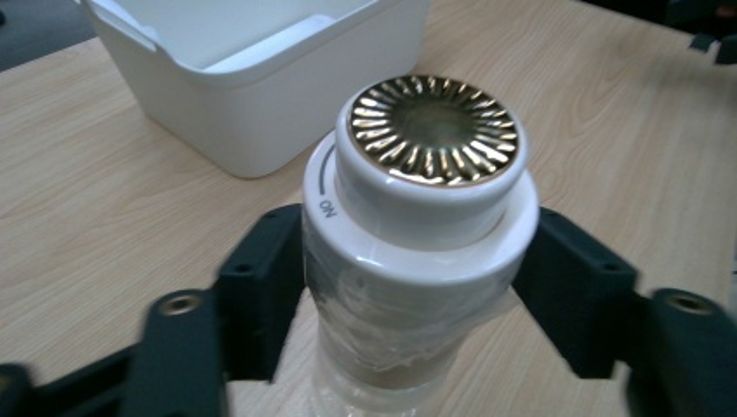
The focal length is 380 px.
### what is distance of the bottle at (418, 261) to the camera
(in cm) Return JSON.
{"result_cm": 6.9}

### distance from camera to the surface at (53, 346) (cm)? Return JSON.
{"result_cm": 20.4}

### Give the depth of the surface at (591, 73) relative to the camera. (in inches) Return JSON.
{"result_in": 15.9}

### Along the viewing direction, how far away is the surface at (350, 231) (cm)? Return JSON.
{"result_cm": 7.2}

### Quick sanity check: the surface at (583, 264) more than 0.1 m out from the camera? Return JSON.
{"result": false}

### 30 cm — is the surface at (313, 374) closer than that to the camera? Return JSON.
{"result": true}

